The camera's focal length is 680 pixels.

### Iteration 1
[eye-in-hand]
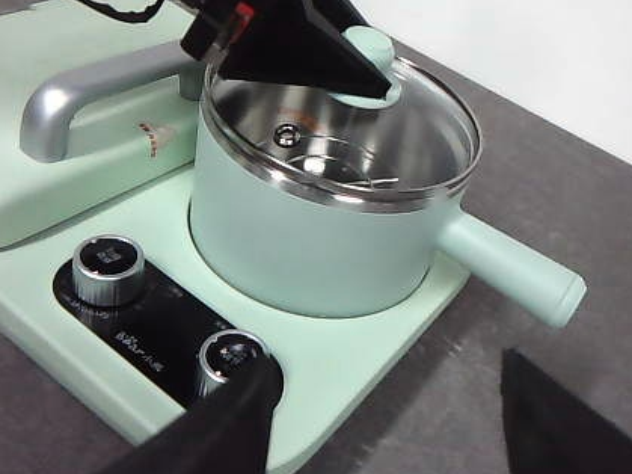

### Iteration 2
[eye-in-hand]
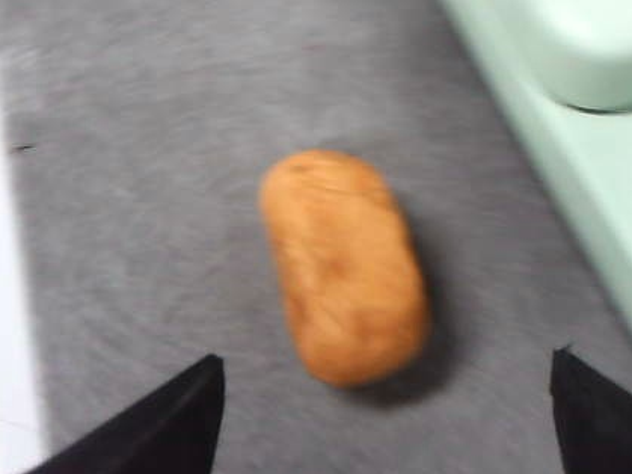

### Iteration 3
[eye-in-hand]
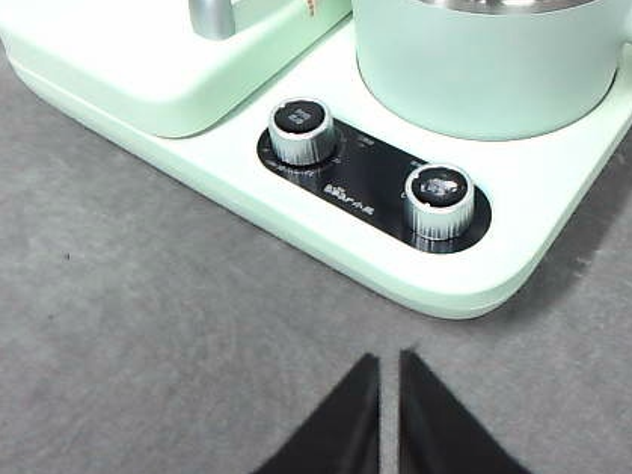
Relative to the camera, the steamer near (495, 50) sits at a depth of 12.1 inches.
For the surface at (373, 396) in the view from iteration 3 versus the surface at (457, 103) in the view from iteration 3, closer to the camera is the surface at (373, 396) in the view from iteration 3.
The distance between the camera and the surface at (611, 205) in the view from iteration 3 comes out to 15.2 inches.
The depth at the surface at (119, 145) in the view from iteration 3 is 16.7 inches.
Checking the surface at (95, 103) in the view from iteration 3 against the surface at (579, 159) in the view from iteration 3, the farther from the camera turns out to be the surface at (95, 103) in the view from iteration 3.
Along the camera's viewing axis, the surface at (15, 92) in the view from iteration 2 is 12.9 inches out.
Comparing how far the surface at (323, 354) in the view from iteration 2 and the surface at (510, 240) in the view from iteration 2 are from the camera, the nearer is the surface at (323, 354) in the view from iteration 2.
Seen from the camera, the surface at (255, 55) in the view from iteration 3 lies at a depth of 14.9 inches.
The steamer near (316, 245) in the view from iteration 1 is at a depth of 13.4 inches.
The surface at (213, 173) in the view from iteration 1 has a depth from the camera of 14.0 inches.
